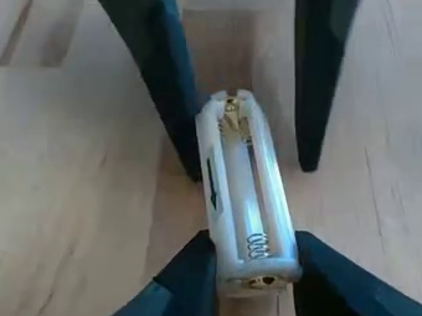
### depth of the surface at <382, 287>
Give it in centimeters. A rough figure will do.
7cm

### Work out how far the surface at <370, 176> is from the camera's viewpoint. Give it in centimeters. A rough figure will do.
12cm

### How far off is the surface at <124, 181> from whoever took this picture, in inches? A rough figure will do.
5in

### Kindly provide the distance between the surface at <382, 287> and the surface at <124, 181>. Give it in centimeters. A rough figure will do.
8cm

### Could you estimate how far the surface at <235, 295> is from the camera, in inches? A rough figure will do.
4in

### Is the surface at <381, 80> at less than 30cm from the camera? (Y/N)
Y

